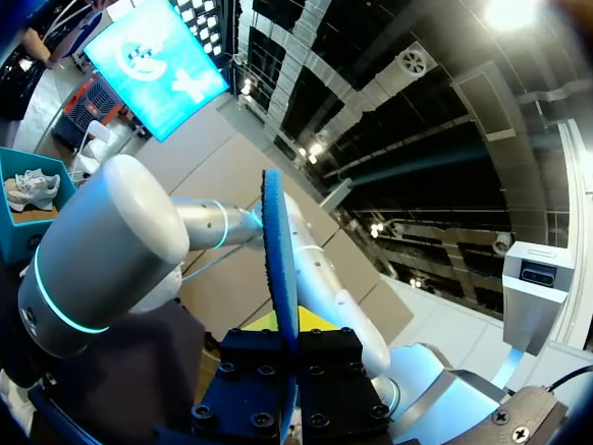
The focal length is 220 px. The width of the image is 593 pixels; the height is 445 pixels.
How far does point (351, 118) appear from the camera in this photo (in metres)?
4.815

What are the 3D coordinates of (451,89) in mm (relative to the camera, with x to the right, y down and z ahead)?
(2959, -2543, 2692)

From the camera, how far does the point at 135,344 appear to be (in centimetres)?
43.8

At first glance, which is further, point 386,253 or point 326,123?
point 386,253

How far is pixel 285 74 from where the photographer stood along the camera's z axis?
511.0 cm

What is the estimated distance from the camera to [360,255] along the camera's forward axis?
220.2 cm

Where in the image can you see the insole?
[280, 242]

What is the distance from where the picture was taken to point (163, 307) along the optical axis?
0.743 m

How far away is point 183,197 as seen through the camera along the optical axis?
2.039 m

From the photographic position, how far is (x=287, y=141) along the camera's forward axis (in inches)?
301.71

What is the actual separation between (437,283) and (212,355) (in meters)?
7.633

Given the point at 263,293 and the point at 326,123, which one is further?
the point at 326,123

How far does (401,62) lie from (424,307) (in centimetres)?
407.8

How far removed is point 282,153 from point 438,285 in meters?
7.862

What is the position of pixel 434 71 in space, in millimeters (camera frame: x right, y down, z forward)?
(2620, -2858, 2686)

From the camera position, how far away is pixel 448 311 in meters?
1.945

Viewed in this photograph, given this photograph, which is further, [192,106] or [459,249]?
[459,249]

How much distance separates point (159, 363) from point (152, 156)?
7.673 feet
